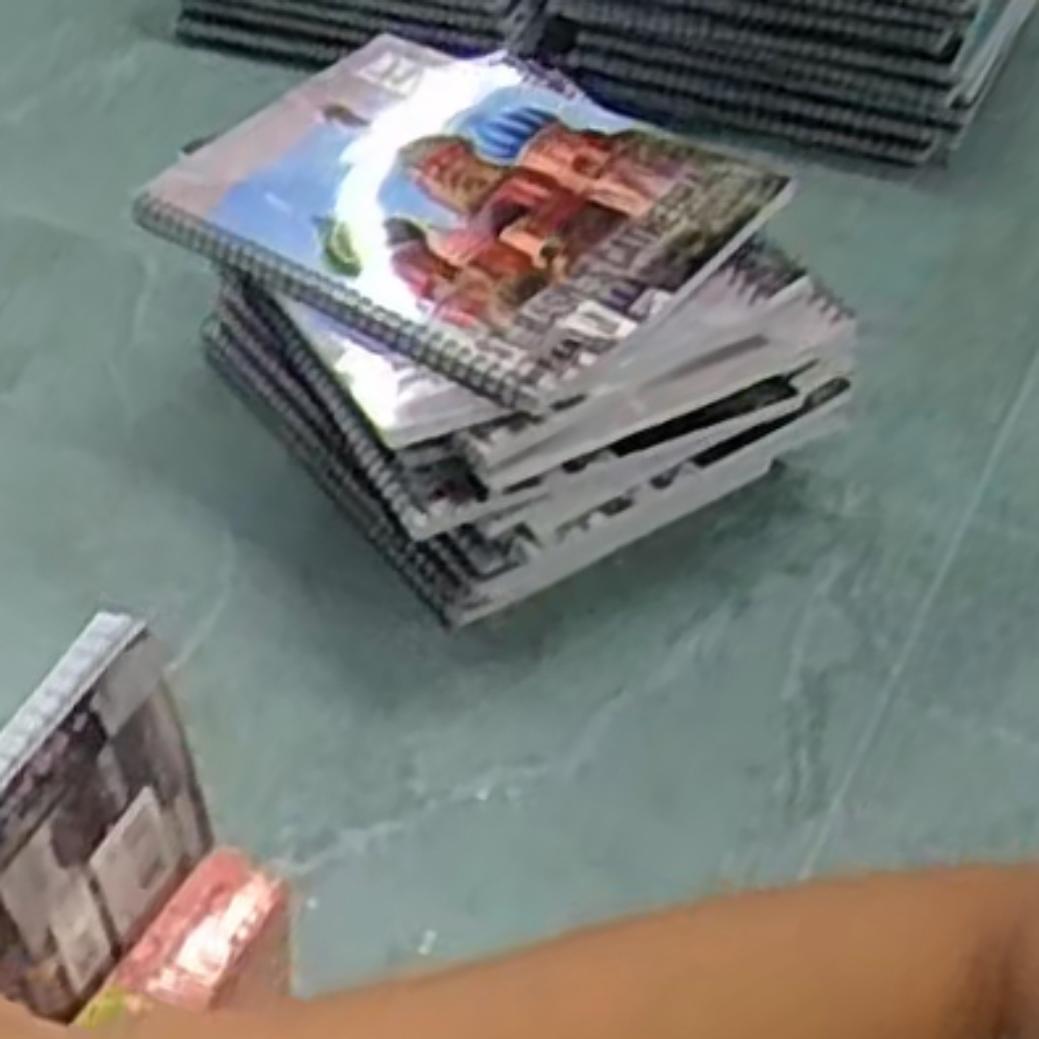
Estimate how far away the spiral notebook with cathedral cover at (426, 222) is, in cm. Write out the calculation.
Endpoints: (137, 213), (790, 179)
Physical size ≈ 24.2 cm
Apparent size = √((790 − 137)² + (213 − 179)²) = 654 px
Focal length ≈ 1740 px
Depth = focal length × physical size ÷ apparent size = 1740 × 24.2 ÷ 654 = 64.4 cm
